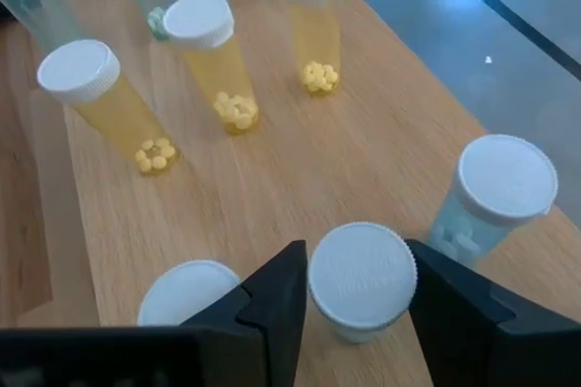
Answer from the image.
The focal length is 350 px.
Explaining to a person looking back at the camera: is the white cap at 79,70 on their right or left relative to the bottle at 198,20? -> Right.
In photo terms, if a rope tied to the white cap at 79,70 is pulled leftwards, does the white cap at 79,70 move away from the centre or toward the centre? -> Away from the centre.
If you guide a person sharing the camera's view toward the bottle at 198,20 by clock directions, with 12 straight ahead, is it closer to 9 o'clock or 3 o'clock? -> 9 o'clock.
